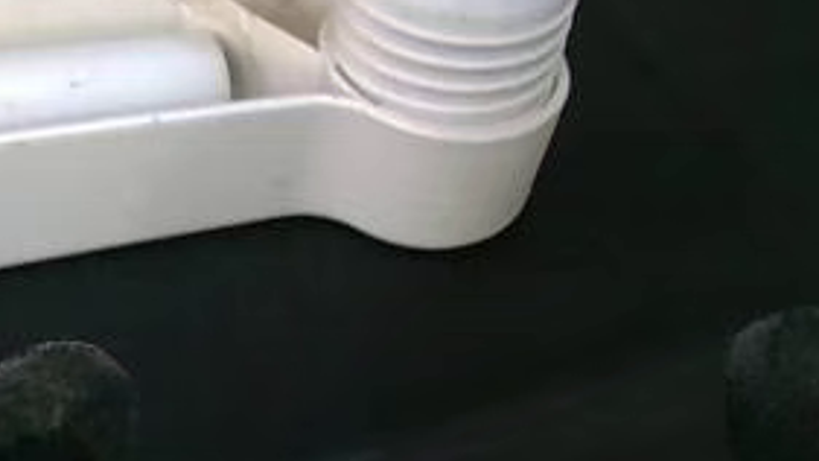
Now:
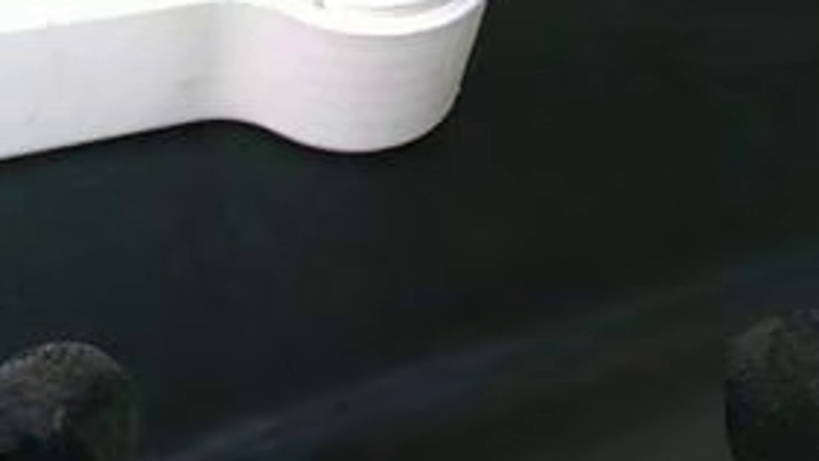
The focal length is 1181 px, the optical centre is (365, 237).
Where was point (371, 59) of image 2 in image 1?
[452, 163]
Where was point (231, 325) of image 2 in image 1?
[319, 408]
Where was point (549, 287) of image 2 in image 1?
[614, 375]
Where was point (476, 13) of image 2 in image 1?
[551, 122]
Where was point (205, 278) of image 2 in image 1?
[293, 363]
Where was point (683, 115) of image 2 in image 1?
[735, 210]
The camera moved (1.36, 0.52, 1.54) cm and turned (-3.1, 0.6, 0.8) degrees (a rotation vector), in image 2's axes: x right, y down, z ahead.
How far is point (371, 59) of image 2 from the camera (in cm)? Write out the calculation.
In image 1: (452, 163)
Lens distortion: small
Corrected for the turn = (452, 163) rotated by (3.1, -0.6, -0.8) degrees = (438, 98)
Parallax in x = 438 - 371 = 67 px
Pixels from centre = 438 - 365 = 73 px
Depth = (focal length * move right - pixels from centre * move ahead) / parallax = (1181 * 1.36 - 73 * 1.54) / 67 = (1606.16 - 112.42) / 67 = 1493.74 / 67 = 22.3 cm
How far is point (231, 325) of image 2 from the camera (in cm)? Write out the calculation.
In image 1: (319, 408)
Lens distortion: small
Corrected for the turn = (319, 408) rotated by (3.1, -0.6, -0.8) degrees = (309, 344)
Parallax in x = 309 - 231 = 78 px
Pixels from centre = 309 - 365 = -56 px
Depth = (focal length * move right - pixels from centre * move ahead) / parallax = (1181 * 1.36 - (-56) * 1.54) / 78 = (1606.16 - (-86.24)) / 78 = 1692.4 / 78 = 21.7 cm
